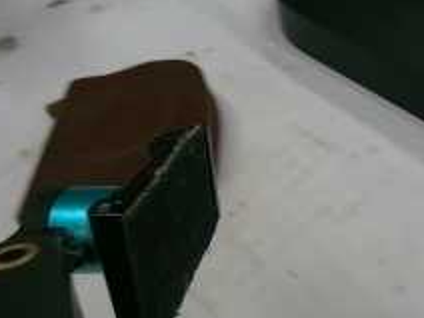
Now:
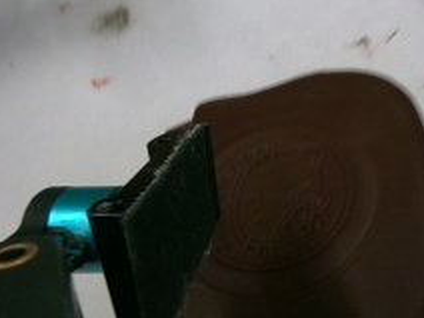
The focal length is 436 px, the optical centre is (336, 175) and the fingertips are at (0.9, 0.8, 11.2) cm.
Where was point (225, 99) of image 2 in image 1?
[91, 77]
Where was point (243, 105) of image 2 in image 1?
[105, 81]
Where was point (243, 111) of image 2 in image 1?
[102, 82]
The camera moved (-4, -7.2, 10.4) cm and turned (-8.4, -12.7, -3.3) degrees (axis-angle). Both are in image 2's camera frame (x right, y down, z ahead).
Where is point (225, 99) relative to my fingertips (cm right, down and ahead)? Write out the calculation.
Match in image 1: (91, 77)
Lens distortion: small
With the camera's turn undone = (91, 77) rotated by (8.4, 12.7, 3.3) degrees = (205, 9)
Parallax in y = 9 - 99 = -90 px
Pixels from centre = 9 - 175 = -166 px
Depth = (focal length * move down - pixels from centre * move ahead) / parallax = (436 * (-7.2) - (-166) * 10.4) / (-90) = (-3139.2 - (-1726.4)) / (-90) = -1412.8 / (-90) = 15.7 cm
Right of the camera = (x - centre x) * depth / focal length = (225 - 336) * 15.7 / 436 = -4.0 cm
Down from the camera = (y - centre y) * depth / focal length = (99 - 175) * 15.7 / 436 = -2.7 cm
Offset = (right, down, depth) - fingertips = (-4.0, -2.7, 15.7) - (0.9, 0.8, 11.2) = (-4.9, -3.5, 4.5) cm
Between the fingers? no
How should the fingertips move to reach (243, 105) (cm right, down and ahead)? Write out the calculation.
Match in image 1: (105, 81)
Lens distortion: small
With the camera's turn undone = (105, 81) rotated by (8.4, 12.7, 3.3) degrees = (218, 12)
Parallax in y = 12 - 105 = -93 px
Pixels from centre = 12 - 175 = -163 px
Depth = (focal length * move down - pixels from centre * move ahead) / parallax = (436 * (-7.2) - (-163) * 10.4) / (-93) = (-3139.2 - (-1695.2)) / (-93) = -1444 / (-93) = 15.5 cm
Right of the camera = (x - centre x) * depth / focal length = (243 - 336) * 15.5 / 436 = -3.3 cm
Down from the camera = (y - centre y) * depth / focal length = (105 - 175) * 15.5 / 436 = -2.5 cm
Offset = (right, down, depth) - fingertips = (-3.3, -2.5, 15.5) - (0.9, 0.8, 11.2) = (-4.2, -3.3, 4.3) cm
Between the fingers? no
